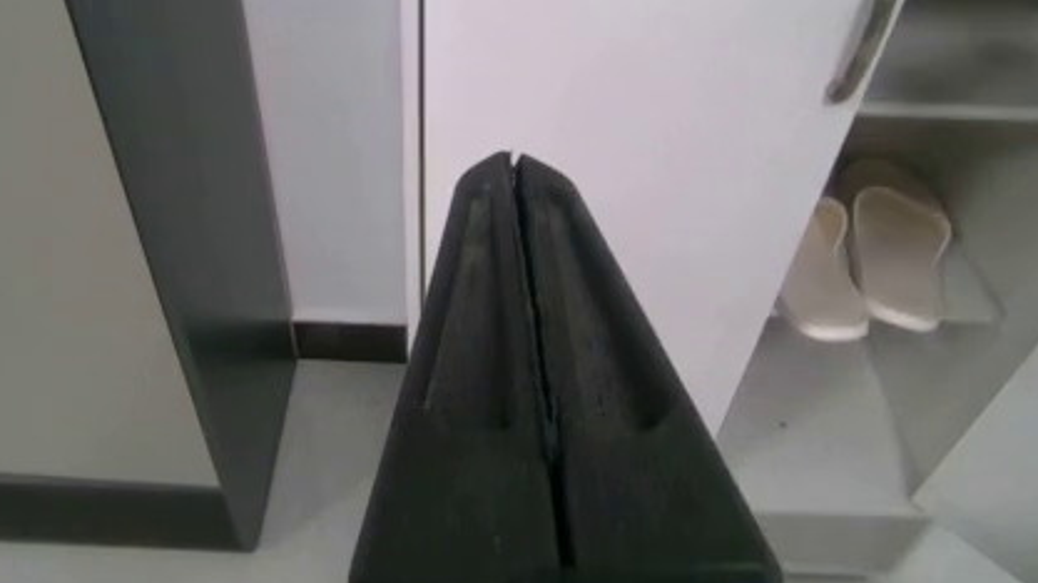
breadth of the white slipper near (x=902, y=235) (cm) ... 9.3
